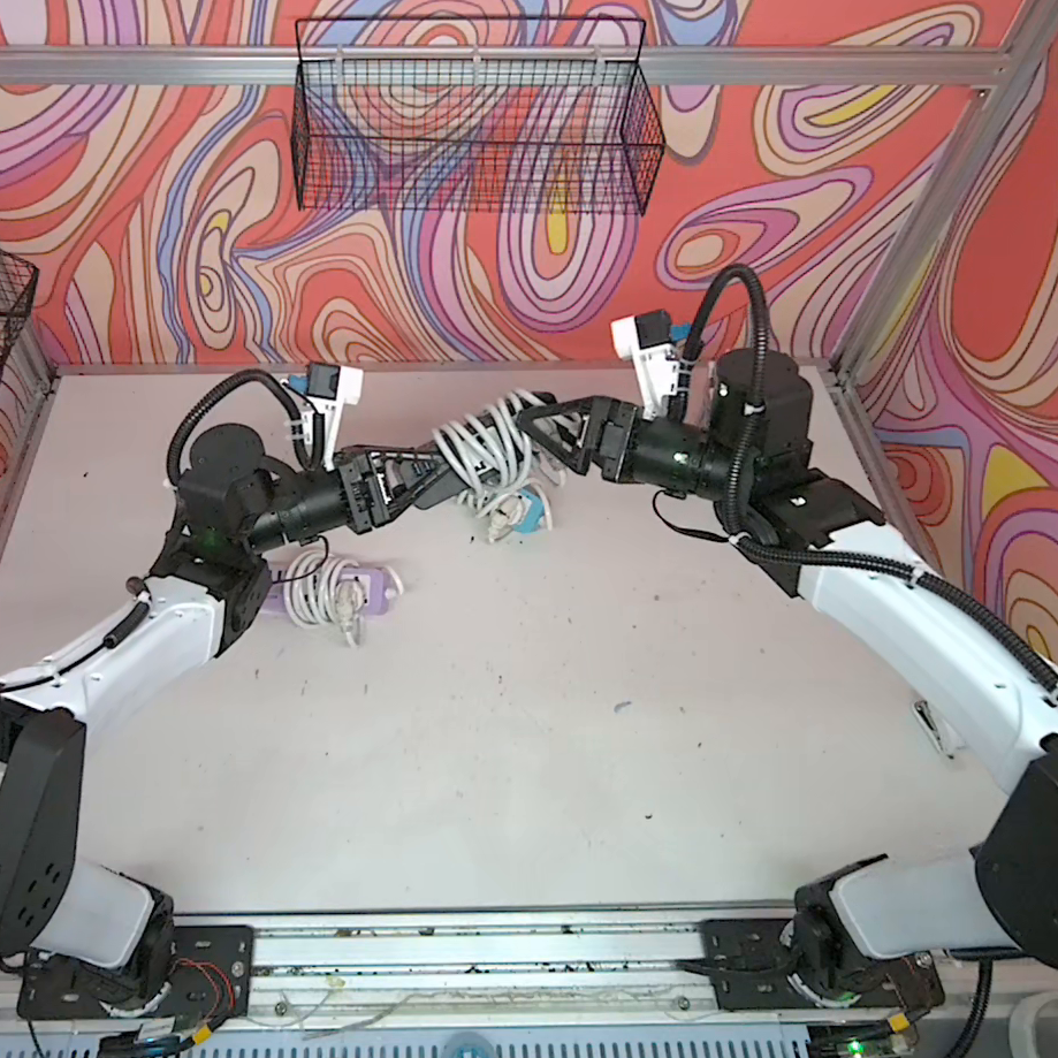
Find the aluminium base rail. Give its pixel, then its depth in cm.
(530, 1011), 73.8 cm
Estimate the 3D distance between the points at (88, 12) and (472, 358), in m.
0.657
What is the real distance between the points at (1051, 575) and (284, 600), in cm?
80.2
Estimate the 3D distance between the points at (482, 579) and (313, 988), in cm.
44.8
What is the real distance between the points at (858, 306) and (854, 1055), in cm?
89.6
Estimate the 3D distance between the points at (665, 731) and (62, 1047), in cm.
62.6
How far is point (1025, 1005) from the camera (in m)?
0.727
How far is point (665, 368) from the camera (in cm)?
70.4
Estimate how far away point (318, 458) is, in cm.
68.5
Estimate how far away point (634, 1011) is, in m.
0.731
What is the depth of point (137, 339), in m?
1.221
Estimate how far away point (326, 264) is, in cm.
113.6
